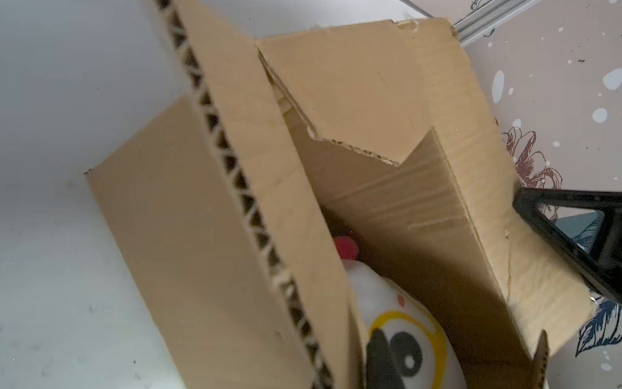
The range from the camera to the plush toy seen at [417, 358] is 198 millimetres.
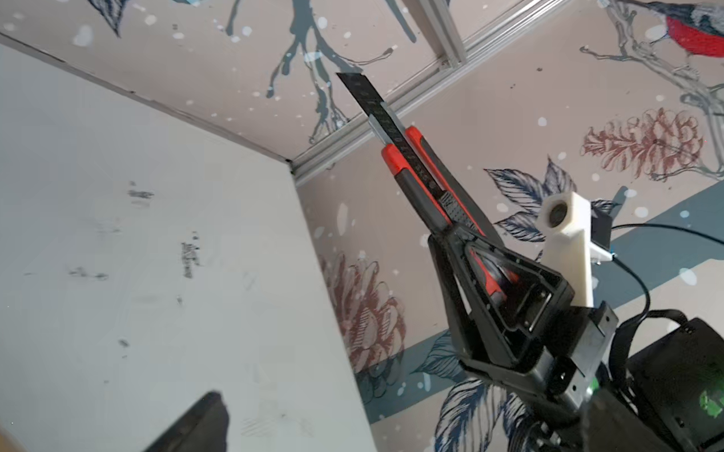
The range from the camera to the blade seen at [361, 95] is 234 millimetres.
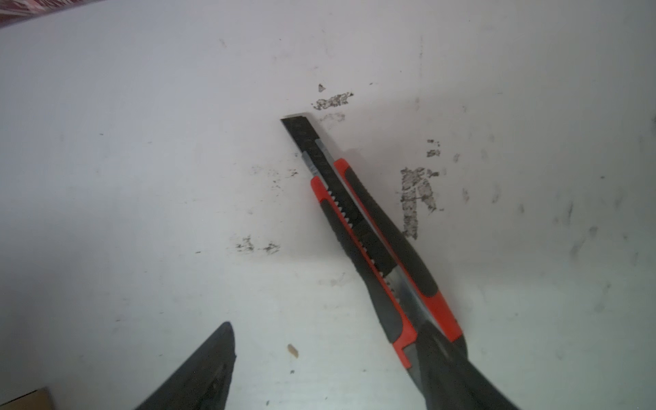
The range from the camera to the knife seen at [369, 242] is 143 millimetres.
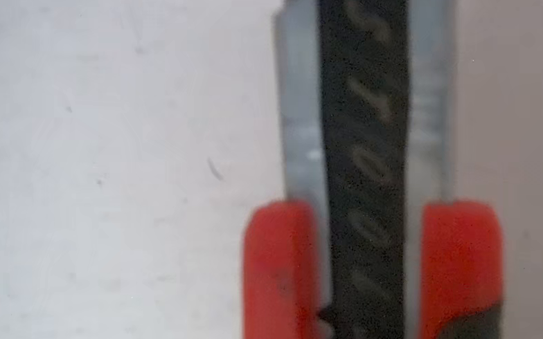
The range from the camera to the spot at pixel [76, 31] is 102 millimetres.
